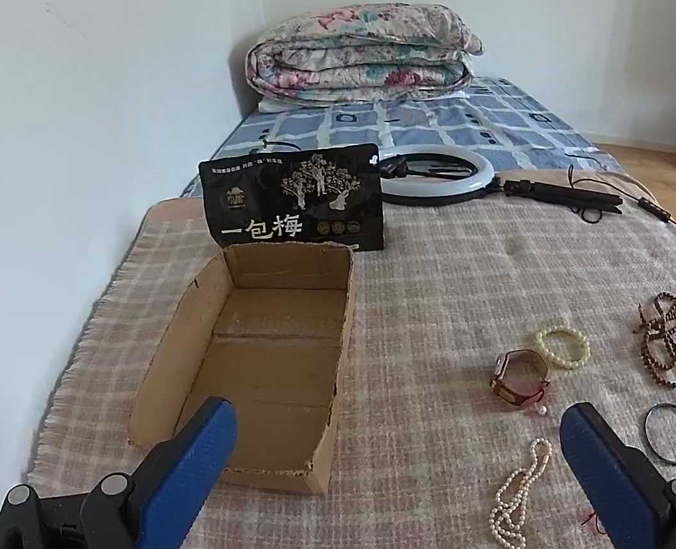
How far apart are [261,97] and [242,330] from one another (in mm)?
1228

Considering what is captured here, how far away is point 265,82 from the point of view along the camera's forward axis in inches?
42.82

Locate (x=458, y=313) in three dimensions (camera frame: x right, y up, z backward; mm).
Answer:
(131, -43, -410)

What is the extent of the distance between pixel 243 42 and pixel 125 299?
1.061 metres

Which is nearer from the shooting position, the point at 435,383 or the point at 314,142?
the point at 435,383

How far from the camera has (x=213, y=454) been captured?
0.319 ft

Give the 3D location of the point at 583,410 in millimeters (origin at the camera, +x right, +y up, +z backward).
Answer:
(67, -38, -89)

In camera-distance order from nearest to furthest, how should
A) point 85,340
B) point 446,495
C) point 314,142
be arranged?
point 446,495
point 85,340
point 314,142

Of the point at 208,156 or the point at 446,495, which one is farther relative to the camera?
the point at 208,156

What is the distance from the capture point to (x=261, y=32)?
4.406ft

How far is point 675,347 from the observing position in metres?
0.309

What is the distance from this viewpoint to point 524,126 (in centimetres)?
93.5

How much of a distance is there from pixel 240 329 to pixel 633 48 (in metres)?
2.063

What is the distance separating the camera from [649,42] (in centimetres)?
119.7

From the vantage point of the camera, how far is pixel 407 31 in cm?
98.3

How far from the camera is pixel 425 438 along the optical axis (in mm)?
303

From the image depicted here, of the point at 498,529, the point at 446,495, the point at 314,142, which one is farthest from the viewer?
the point at 314,142

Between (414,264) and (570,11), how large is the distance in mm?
1642

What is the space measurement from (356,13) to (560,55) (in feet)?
3.364

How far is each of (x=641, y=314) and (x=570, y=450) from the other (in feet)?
1.259

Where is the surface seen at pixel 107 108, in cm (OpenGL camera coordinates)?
(-38.7, 27.0, -52.0)

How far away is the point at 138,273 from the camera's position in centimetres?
54.2

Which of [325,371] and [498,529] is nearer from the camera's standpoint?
[498,529]
